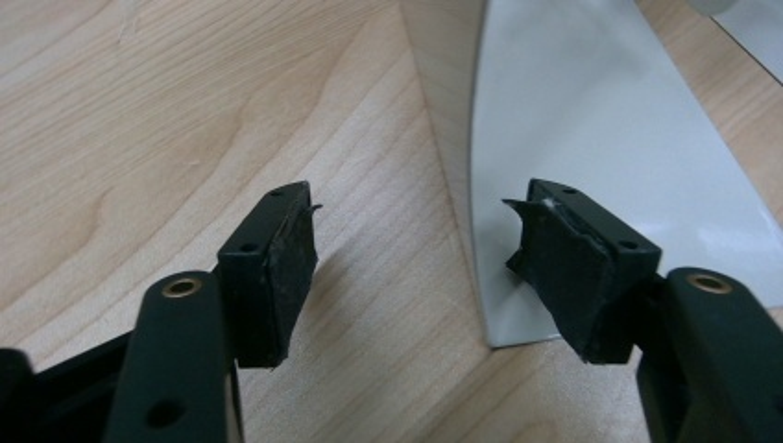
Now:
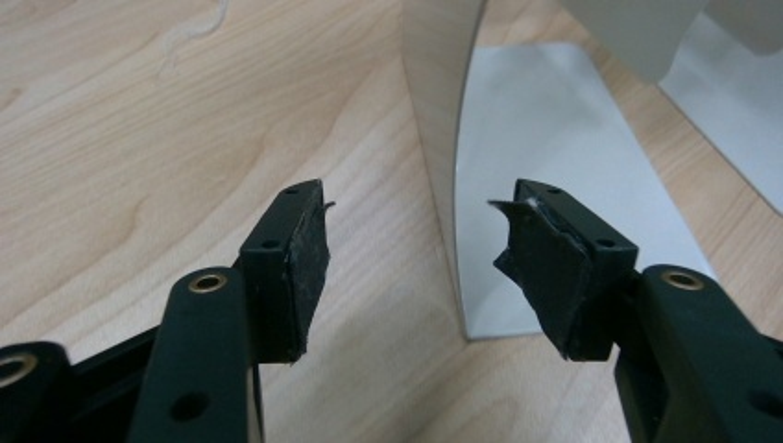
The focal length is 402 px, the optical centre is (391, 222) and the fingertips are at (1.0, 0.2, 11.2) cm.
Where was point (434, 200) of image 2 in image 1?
[444, 177]
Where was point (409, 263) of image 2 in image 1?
[417, 254]
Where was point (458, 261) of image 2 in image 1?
[477, 249]
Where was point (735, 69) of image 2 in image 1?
out of view
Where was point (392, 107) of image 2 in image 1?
[391, 65]
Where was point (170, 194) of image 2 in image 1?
[136, 185]
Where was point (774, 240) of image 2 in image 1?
out of view
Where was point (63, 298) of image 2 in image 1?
[18, 314]
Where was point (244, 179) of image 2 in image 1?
[220, 163]
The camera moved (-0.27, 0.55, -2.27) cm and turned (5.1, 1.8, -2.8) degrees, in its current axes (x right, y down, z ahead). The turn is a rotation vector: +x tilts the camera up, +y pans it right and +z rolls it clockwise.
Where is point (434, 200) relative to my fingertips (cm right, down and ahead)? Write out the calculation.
In image 1: (444, 177)
Lens distortion: small
Without the rotation = (444, 177) rotated by (-5.1, -1.8, 2.8) degrees = (432, 215)
Shift in y = 215 − 200 = 15 px
Pixels from centre = 215 − 222 = -7 px
Depth = (focal length × move down − pixels from centre × move ahead) / shift = (402 × 0.55 − (-7) × (-2.27)) / 15 = (221.1 − 15.89) / 15 = 205.21 / 15 = 13.7 cm
Right of the camera = (x − centre x) × depth / focal length = (434 − 391) × 13.7 / 402 = 1.5 cm
Down from the camera = (y − centre y) × depth / focal length = (200 − 222) × 13.7 / 402 = -0.7 cm
From the fingertips = (right, down, depth) − fingertips = (1.5, -0.7, 13.7) − (1.0, 0.2, 11.2) = (0.5, -0.9, 2.5) cm
Would closing now pinch that exact spot? no
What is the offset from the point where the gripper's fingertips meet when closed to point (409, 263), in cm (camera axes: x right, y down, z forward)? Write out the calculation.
In image 1: (417, 254)
Lens distortion: small
Without the rotation = (417, 254) rotated by (-5.1, -1.8, 2.8) degrees = (402, 291)
Shift in y = 291 − 263 = 28 px
Pixels from centre = 291 − 222 = 69 px
Depth = (focal length × move down − pixels from centre × move ahead) / shift = (402 × 0.55 − 69 × (-2.27)) / 28 = (221.1 − (-156.63)) / 28 = 377.73 / 28 = 13.5 cm
Right of the camera = (x − centre x) × depth / focal length = (409 − 391) × 13.5 / 402 = 0.6 cm
Down from the camera = (y − centre y) × depth / focal length = (263 − 222) × 13.5 / 402 = 1.4 cm
From the fingertips = (right, down, depth) − fingertips = (0.6, 1.4, 13.5) − (1.0, 0.2, 11.2) = (-0.4, 1.2, 2.3) cm
Would closing now pinch that exact spot? no
